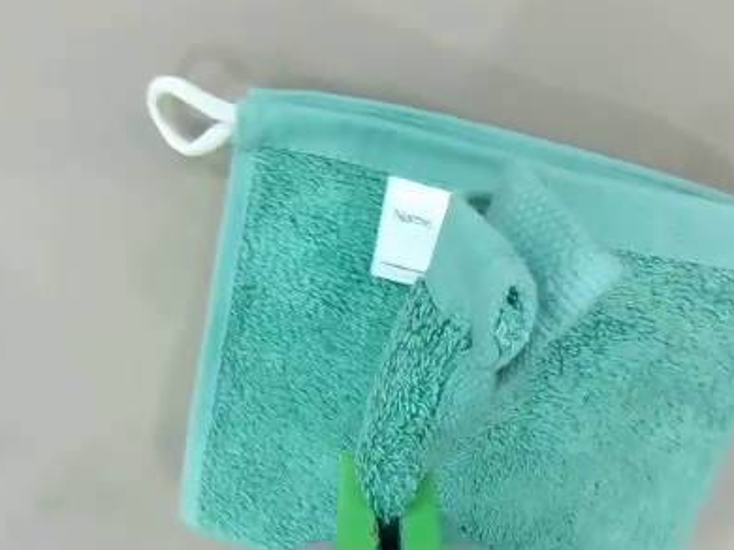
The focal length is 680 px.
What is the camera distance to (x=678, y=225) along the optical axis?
0.190m

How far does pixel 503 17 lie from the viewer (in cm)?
20.3

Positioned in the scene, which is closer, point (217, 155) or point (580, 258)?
point (580, 258)

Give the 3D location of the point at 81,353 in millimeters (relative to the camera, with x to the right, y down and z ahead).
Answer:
(-110, 29, 247)

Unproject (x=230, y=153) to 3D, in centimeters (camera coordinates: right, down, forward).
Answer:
(-4.5, -4.1, 22.2)

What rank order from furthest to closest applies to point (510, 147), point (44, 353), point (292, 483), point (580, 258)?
point (44, 353) > point (292, 483) > point (510, 147) > point (580, 258)

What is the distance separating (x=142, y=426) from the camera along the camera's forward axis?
0.253 m

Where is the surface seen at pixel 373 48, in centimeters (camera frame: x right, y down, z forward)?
(0.2, -7.2, 20.9)

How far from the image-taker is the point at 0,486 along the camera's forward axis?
270 millimetres

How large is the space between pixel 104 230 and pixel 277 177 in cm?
7.4

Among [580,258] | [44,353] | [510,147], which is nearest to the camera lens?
[580,258]

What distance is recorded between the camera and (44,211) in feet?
0.764

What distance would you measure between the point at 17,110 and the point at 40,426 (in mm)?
129

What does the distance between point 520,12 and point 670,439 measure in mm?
147

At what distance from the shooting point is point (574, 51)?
8.02 inches

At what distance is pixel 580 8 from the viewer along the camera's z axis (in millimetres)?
200

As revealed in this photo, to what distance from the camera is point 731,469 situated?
0.237 m

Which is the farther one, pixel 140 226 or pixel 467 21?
pixel 140 226

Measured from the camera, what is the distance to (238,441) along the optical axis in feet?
0.731

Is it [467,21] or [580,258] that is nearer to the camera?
[580,258]

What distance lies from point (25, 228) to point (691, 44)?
0.245 meters

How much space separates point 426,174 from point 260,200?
5.1cm

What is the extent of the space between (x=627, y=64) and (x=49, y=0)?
199mm
